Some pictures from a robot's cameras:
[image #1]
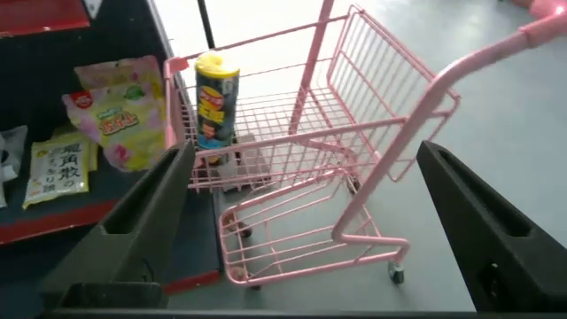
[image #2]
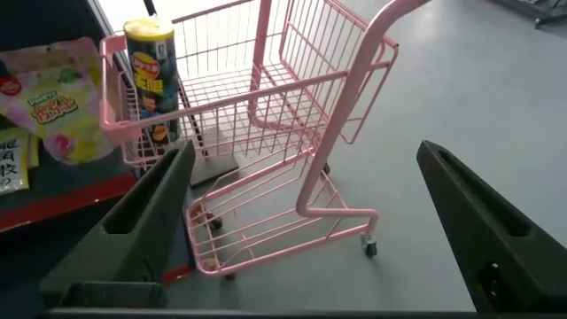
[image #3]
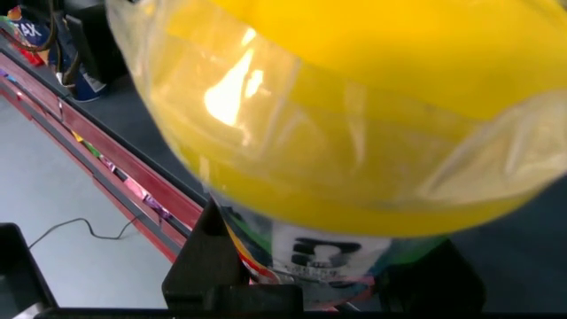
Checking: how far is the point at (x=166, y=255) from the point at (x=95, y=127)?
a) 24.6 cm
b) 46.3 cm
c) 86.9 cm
c) 86.9 cm
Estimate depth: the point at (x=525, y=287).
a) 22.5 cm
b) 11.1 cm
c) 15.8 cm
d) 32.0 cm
a) 22.5 cm
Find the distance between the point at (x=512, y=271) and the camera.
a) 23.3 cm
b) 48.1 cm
a) 23.3 cm
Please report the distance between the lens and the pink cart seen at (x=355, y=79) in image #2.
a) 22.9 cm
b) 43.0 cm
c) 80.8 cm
b) 43.0 cm
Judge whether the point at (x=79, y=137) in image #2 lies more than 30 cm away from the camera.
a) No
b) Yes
b) Yes
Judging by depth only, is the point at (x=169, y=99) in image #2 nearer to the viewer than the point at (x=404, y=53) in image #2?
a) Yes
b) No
a) Yes
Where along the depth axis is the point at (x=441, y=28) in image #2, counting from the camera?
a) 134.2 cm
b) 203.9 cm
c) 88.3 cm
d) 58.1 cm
b) 203.9 cm
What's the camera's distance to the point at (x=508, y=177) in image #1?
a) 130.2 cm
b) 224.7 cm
a) 130.2 cm
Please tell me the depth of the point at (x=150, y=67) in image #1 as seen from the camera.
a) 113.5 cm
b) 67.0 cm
b) 67.0 cm
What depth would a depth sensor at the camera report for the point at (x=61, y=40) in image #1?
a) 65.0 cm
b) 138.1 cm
a) 65.0 cm
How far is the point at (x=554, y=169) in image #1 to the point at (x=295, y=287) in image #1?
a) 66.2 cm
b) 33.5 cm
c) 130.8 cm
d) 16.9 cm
c) 130.8 cm
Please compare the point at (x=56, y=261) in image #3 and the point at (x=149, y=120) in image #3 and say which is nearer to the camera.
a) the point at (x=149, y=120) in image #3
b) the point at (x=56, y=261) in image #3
a) the point at (x=149, y=120) in image #3
